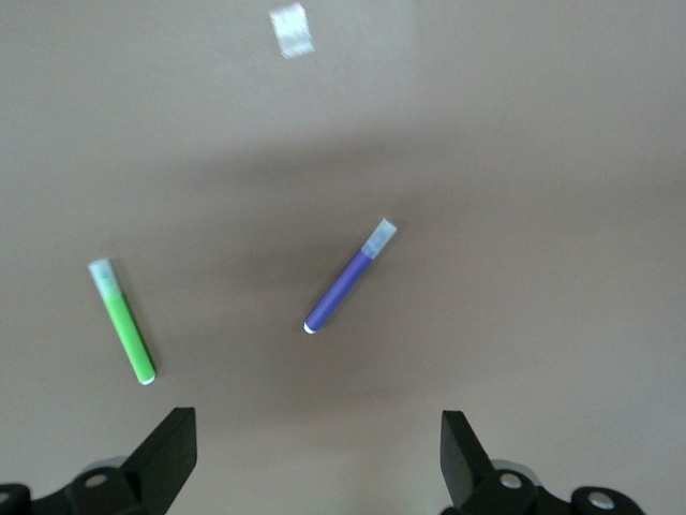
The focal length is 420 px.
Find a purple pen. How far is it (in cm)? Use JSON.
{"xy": [382, 235], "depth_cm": 37.4}
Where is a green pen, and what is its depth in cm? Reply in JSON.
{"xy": [101, 268], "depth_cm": 36.7}
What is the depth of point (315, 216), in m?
0.37
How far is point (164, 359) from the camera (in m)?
0.41
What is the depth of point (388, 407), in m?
0.46
